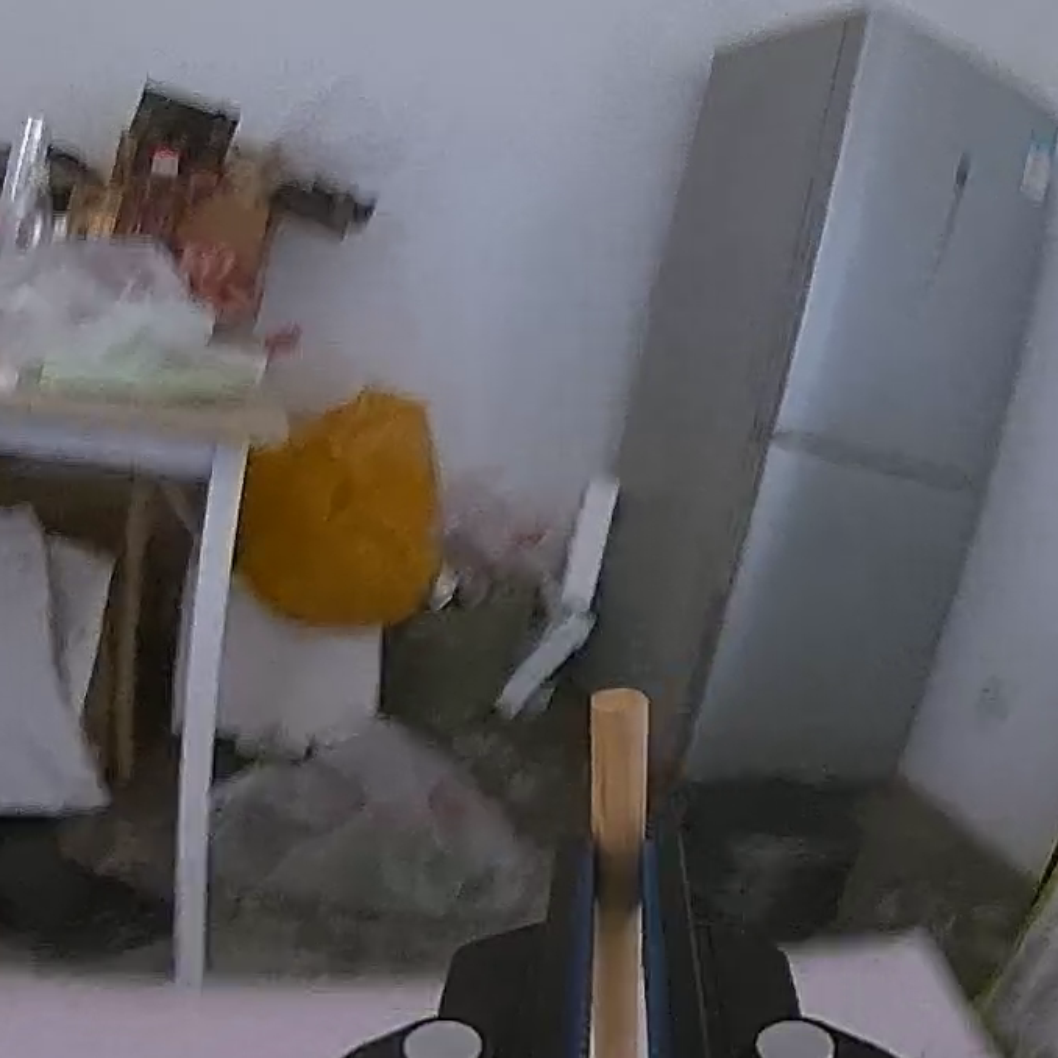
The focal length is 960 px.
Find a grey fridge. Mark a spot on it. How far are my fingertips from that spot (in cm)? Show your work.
Where the fingertips would meet: pixel (619, 878), depth: about 13.1 cm
Grey fridge: pixel (852, 244), depth: about 166.3 cm
Ahead = object depth - fingertip depth = 166.3 - 13.1 = 153.2 cm
Right of the fingertips: about 43.4 cm
Down from the fingertips: about -75.4 cm
Total distance = sqrt(ahead^2 + right^2 + down^2) = sqrt(153.2^2 + 43.4^2 + (-75.4)^2) = 176.2 cm
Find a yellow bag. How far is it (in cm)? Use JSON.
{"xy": [342, 504], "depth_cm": 158.5}
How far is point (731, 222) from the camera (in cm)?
189.1
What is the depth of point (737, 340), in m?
1.844
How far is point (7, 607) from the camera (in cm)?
118.4
